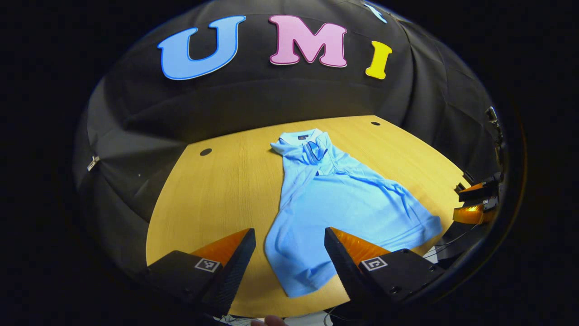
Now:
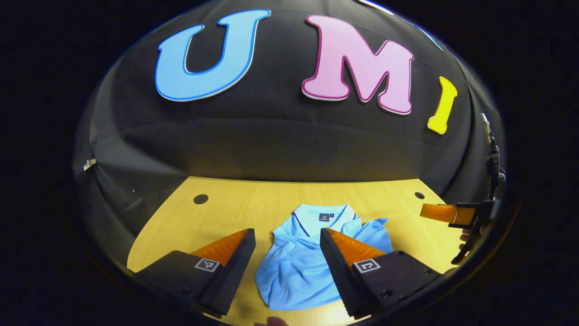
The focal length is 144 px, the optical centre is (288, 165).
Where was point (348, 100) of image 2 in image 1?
[300, 63]
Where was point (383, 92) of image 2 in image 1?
[322, 56]
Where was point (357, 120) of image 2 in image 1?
[308, 74]
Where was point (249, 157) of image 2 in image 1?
[240, 110]
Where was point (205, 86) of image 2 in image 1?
[206, 67]
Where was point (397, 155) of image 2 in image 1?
[346, 95]
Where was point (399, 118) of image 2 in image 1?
[339, 69]
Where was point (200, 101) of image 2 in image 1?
[203, 76]
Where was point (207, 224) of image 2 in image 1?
[221, 159]
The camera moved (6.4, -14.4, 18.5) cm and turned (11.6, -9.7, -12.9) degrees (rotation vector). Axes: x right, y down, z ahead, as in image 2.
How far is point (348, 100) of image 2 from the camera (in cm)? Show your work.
Same point in image 1: (300, 63)
Lens distortion: too large to triangulate
Depth by eye: about 30.4 cm
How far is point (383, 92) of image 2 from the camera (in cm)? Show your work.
Same point in image 1: (322, 56)
Lens distortion: too large to triangulate
Depth by eye: about 27.5 cm
